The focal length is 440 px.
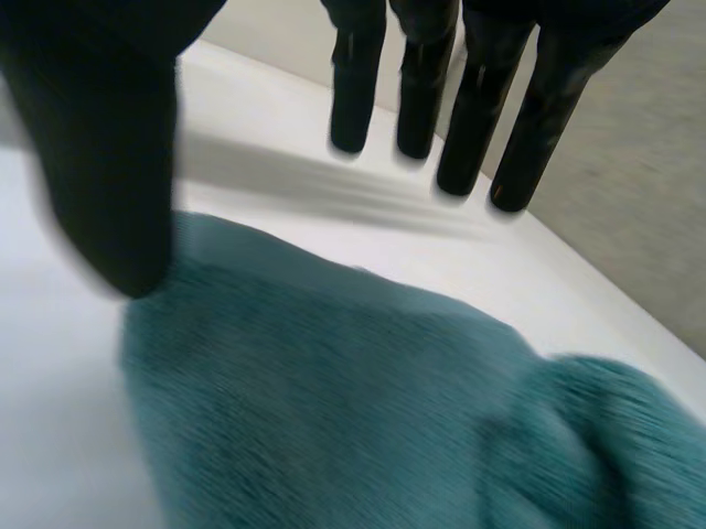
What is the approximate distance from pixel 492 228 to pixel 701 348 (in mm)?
283

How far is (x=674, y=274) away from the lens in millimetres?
542

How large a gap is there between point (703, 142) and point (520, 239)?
0.800 feet

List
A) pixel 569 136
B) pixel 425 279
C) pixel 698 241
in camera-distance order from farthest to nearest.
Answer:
pixel 569 136 > pixel 698 241 > pixel 425 279

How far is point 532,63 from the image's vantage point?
0.704 meters

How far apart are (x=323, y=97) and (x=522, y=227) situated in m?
0.354

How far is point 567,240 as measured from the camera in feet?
2.116

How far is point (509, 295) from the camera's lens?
0.422 metres

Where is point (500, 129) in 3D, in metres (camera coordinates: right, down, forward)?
(0.260, -0.226, 0.745)

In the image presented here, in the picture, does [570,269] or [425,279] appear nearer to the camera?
[425,279]

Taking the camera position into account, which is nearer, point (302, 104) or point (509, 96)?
point (302, 104)

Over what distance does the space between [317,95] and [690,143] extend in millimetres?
502

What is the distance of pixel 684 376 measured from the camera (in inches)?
17.90

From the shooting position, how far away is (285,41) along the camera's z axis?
2.172ft

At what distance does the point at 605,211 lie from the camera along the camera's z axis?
60.8 cm

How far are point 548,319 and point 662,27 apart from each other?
44.9 cm

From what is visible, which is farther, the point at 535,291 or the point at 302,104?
the point at 302,104

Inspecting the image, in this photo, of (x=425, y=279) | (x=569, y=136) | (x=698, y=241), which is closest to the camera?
(x=425, y=279)

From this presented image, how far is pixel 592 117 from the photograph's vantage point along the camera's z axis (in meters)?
0.627

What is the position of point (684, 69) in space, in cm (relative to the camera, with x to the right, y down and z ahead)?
(42.4, -24.2, 54.5)

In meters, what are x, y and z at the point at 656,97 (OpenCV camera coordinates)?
(0.406, -0.216, 0.567)

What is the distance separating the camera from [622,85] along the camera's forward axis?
60.0cm

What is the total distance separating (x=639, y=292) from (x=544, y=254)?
0.457 ft
